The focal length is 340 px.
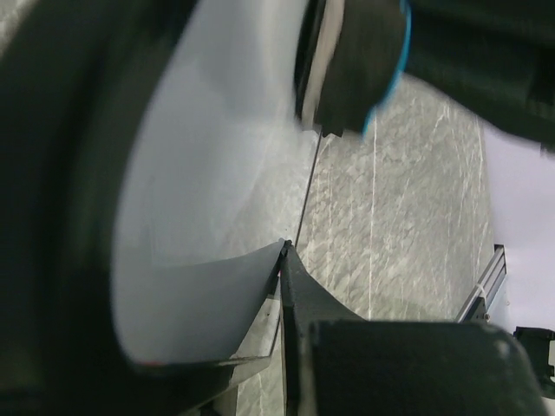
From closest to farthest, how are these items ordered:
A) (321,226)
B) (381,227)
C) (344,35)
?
(344,35)
(321,226)
(381,227)

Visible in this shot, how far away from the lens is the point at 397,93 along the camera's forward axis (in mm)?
403

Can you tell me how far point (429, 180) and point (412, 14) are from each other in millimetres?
427

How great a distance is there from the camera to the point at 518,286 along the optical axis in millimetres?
767

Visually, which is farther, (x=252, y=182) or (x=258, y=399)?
(x=258, y=399)

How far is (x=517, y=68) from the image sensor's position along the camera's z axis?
9.0cm

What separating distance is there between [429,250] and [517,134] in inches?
15.61

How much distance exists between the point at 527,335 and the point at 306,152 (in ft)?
1.53

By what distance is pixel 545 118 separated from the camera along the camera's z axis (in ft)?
0.33

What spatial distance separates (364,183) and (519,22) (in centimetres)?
28.1

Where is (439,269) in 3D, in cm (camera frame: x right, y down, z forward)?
(24.2, 8.8, 50.2)

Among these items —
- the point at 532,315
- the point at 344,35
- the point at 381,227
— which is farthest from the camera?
the point at 532,315

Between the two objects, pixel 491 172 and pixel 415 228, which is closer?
pixel 415 228

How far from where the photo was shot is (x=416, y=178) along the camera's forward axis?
0.44m

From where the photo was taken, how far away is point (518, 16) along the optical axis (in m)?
0.07

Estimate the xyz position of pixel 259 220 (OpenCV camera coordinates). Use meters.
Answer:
(-0.011, 0.007, 0.231)

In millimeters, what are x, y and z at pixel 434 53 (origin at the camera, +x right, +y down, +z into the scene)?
(43, -43, 92)

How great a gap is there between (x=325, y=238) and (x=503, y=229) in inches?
24.59

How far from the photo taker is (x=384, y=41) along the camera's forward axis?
78mm

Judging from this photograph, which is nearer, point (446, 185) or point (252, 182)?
point (252, 182)

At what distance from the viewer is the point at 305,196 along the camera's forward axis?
0.29 metres

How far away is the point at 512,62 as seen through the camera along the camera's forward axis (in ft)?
0.29
